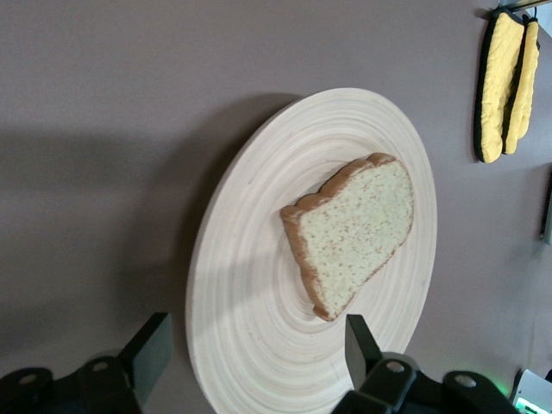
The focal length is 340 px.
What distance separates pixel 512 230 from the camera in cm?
77.2

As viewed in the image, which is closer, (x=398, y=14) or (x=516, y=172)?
(x=398, y=14)

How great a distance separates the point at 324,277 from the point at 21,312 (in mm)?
207

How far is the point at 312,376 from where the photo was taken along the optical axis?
308 mm

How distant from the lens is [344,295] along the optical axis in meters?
0.31

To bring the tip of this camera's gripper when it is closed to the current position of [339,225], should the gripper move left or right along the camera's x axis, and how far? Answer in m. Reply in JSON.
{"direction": "right", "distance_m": 0.062}

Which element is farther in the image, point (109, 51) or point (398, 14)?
point (398, 14)

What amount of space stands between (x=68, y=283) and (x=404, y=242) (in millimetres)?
318

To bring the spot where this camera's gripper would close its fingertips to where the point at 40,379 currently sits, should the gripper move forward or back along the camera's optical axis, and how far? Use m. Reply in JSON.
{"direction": "back", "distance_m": 0.064}

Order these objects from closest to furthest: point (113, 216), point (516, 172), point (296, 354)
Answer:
point (113, 216) → point (296, 354) → point (516, 172)

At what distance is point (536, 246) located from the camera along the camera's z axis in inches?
37.84

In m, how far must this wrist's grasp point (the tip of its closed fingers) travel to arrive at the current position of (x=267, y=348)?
0.12

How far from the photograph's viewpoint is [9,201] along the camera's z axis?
0.17m

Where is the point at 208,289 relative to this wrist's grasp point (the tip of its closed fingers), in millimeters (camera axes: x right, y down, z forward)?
(-33, -14, 40)

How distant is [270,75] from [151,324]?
20.2 centimetres

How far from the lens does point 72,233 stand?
185 millimetres

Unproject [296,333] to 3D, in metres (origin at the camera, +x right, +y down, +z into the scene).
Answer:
(0.015, 0.108, 0.295)

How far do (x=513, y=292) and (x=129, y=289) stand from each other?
96.5 centimetres

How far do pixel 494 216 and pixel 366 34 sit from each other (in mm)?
520

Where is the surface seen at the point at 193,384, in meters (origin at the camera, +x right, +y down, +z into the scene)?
(-0.066, 0.134, 0.256)

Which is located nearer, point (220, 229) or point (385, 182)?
point (220, 229)

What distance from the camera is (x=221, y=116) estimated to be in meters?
0.24

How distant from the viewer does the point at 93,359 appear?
0.361 ft

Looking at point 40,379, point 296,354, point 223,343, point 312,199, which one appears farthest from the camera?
point 296,354

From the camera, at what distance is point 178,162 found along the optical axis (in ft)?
0.73

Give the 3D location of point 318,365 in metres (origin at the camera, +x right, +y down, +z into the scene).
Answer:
(0.038, 0.146, 0.315)

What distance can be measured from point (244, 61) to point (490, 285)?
28.27 inches
